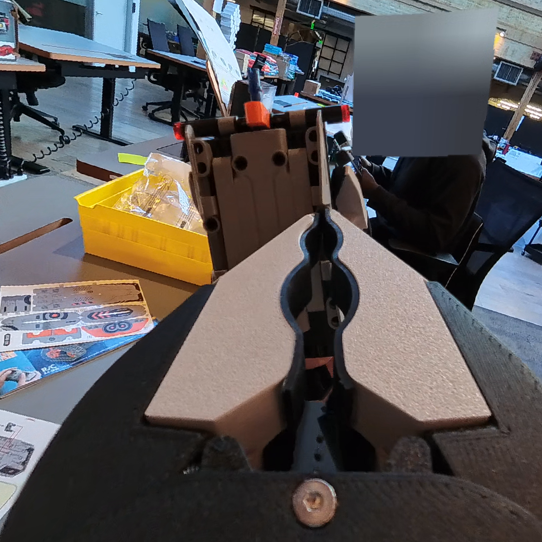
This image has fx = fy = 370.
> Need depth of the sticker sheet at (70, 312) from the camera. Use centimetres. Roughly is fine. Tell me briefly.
Estimated at 54 centimeters.
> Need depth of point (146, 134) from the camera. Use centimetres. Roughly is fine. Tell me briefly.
Estimated at 395 centimeters.
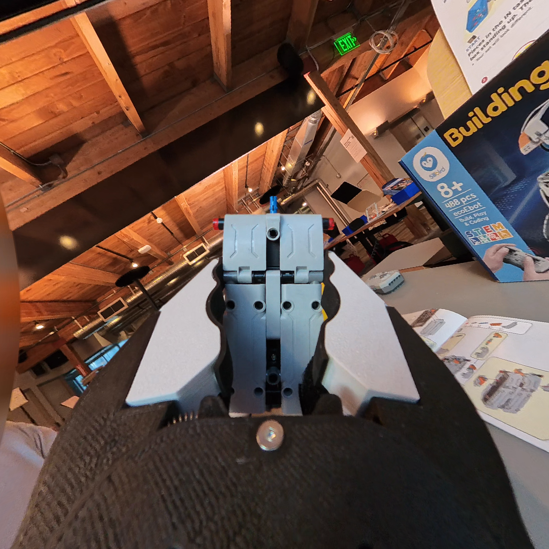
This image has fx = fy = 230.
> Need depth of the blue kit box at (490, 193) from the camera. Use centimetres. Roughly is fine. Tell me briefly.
Estimated at 26 centimeters.
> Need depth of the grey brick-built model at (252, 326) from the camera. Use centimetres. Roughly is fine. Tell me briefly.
Estimated at 13 centimeters.
